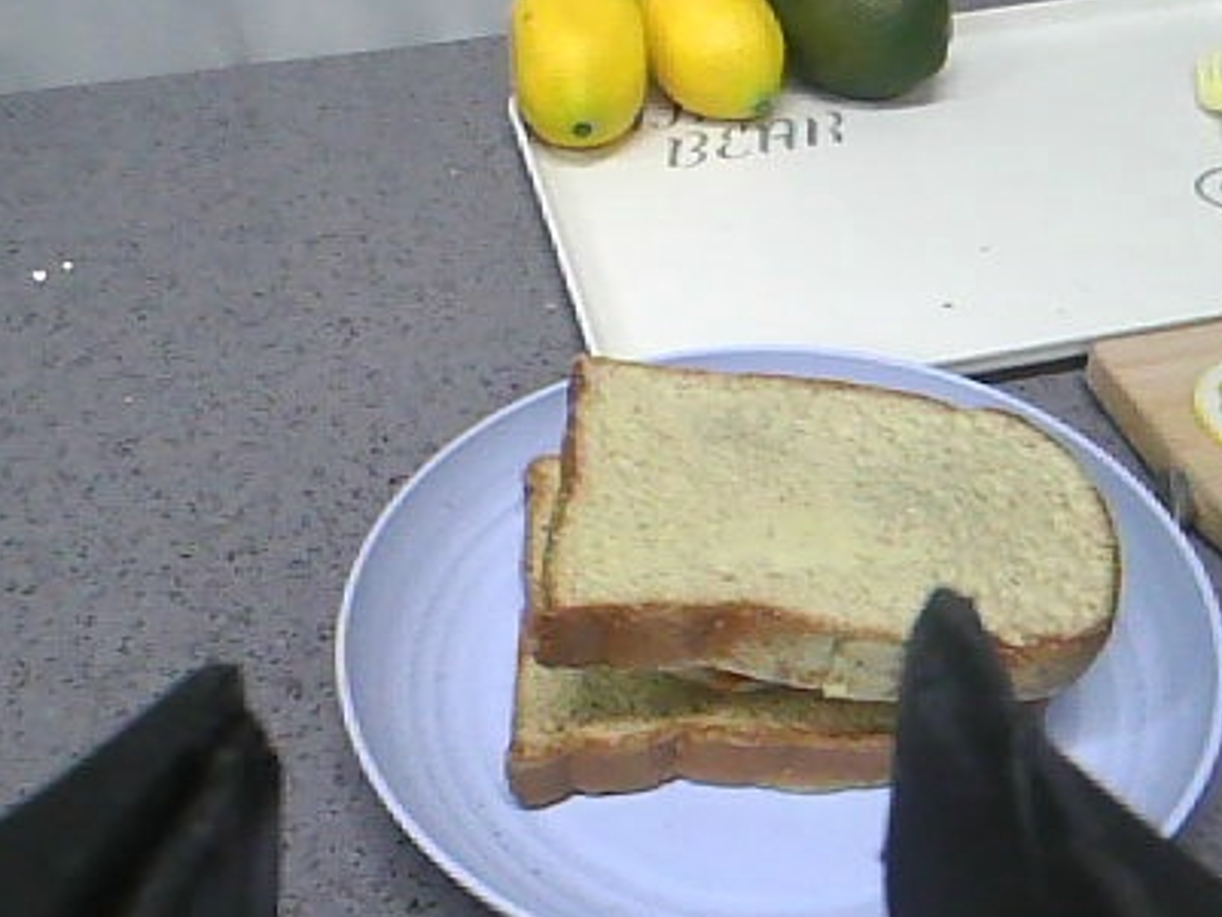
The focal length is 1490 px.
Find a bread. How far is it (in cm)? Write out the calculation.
Location: (754, 525)
Opposite edges: (559, 507), (1117, 571)
Size in pixels = sqrt((1117 - 559)**2 + (571 - 507)**2) = 562 px
Real size ~ 13.8 cm
Depth = focal length * real size / size in pixels = 1490 * 13.8 / 562 = 36.6 cm
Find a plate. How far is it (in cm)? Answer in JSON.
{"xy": [742, 894], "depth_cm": 35.4}
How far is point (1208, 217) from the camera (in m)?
0.578
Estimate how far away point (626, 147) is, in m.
0.654
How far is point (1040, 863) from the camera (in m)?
0.092
